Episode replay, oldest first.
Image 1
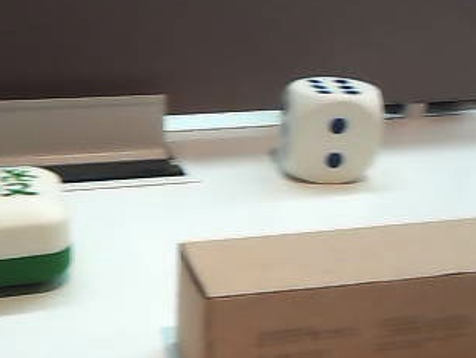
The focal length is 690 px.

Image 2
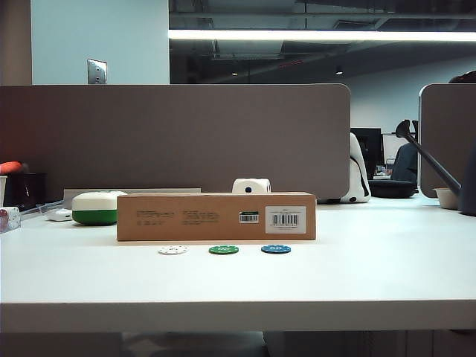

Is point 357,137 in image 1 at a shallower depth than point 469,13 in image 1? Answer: yes
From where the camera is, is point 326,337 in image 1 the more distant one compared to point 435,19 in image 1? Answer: no
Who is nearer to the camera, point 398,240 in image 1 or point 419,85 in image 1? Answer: point 398,240 in image 1
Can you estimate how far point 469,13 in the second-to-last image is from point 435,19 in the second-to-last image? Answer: about 4.1 cm
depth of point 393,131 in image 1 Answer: about 82.1 cm
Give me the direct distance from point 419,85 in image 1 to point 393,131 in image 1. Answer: about 7.0 cm
